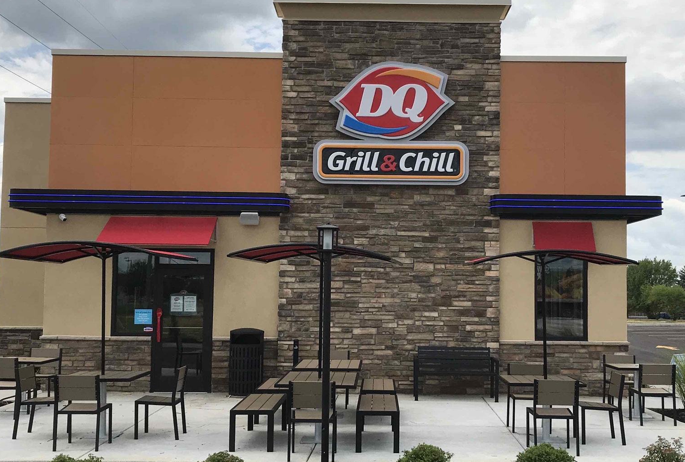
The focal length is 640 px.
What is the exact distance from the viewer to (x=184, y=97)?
13859mm

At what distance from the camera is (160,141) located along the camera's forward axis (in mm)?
13859

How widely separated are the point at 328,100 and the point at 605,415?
8268 millimetres

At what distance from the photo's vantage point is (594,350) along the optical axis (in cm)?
1346

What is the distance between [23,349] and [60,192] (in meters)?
4.89

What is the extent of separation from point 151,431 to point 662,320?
191 ft

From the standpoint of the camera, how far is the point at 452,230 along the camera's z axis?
13620 mm

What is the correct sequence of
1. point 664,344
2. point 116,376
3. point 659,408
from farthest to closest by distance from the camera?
1. point 664,344
2. point 659,408
3. point 116,376

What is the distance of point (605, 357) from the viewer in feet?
42.5

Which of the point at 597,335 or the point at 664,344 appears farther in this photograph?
the point at 664,344

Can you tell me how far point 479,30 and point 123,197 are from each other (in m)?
8.35

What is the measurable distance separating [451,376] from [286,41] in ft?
26.1

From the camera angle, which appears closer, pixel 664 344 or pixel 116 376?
pixel 116 376

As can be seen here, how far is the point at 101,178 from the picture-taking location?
45.3 ft

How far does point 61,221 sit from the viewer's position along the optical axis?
1347 cm

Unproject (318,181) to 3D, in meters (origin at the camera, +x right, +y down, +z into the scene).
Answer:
(-0.51, -1.06, 13.62)

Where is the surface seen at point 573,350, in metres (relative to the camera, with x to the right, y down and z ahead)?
(4.81, 2.48, 13.43)

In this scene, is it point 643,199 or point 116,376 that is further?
point 643,199

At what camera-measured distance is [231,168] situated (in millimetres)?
13835

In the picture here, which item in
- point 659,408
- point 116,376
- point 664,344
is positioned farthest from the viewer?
point 664,344

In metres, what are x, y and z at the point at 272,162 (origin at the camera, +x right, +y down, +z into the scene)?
(-1.52, -1.49, 13.83)

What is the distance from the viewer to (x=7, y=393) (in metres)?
13.0

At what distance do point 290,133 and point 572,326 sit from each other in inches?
286
